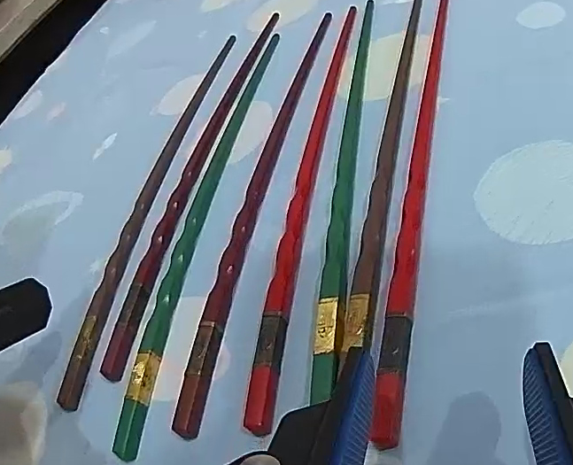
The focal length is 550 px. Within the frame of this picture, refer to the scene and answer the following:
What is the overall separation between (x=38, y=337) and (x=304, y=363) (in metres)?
0.14

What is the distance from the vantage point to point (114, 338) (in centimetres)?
20.6

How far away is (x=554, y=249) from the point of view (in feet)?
0.50

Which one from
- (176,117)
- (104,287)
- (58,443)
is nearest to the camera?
(58,443)

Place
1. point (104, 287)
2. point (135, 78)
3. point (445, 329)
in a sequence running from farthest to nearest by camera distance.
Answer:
point (135, 78)
point (104, 287)
point (445, 329)

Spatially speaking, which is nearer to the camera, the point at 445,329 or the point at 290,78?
the point at 445,329

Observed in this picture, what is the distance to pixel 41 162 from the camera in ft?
1.13

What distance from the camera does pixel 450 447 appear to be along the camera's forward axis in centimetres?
13.2

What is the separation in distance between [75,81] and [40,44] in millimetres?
128

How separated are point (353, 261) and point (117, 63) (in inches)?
11.74

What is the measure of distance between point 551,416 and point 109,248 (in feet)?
0.69

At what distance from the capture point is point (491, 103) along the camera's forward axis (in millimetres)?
206

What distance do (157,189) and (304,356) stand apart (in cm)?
12.8

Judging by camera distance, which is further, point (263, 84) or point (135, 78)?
point (135, 78)

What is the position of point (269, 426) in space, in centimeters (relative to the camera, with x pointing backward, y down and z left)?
(-15.7, 5.7, 0.7)

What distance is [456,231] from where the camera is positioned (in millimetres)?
174

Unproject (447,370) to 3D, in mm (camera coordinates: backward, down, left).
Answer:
(-146, 39, -44)

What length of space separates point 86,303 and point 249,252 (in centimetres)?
8.3

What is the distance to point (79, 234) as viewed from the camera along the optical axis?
0.880ft

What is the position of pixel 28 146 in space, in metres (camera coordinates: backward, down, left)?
(-0.373, -0.060, 0.195)

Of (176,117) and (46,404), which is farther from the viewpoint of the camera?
(176,117)

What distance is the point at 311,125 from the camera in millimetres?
241

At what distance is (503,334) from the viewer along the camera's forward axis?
0.14 m
